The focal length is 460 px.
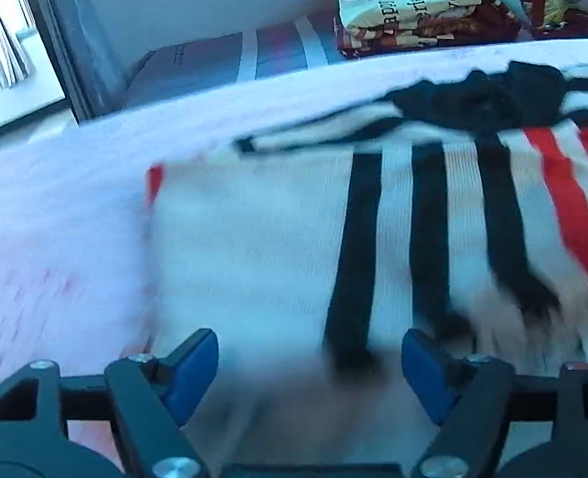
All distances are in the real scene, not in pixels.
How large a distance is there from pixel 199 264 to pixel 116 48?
170.6 centimetres

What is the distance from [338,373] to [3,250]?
28.1 cm

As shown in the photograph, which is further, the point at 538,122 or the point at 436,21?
the point at 436,21

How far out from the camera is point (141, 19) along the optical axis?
154.2 centimetres

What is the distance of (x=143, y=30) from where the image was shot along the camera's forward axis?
156.8 centimetres

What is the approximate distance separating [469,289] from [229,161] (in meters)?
0.177

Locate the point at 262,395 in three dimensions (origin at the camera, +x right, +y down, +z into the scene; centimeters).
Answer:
(-1.3, 6.0, 16.7)

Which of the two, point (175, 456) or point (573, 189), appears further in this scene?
point (573, 189)

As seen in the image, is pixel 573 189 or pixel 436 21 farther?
pixel 436 21

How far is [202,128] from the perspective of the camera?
0.367 m

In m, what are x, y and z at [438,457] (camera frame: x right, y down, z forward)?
(0.023, 0.035, 0.064)

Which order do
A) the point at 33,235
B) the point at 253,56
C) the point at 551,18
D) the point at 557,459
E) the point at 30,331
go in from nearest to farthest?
the point at 557,459 < the point at 30,331 < the point at 33,235 < the point at 551,18 < the point at 253,56

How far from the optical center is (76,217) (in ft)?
1.017

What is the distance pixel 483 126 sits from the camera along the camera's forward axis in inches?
10.78

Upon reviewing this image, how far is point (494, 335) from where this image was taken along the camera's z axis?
0.538ft

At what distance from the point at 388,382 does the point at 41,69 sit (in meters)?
3.345

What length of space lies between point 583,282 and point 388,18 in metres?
1.085

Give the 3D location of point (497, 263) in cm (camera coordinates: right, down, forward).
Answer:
(8.8, 1.1, 18.2)

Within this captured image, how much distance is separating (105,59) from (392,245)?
169.1 cm

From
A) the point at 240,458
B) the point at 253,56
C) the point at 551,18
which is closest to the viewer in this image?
the point at 240,458

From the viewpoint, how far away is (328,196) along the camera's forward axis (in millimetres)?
245

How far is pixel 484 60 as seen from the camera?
0.364m

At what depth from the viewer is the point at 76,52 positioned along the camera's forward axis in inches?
57.15
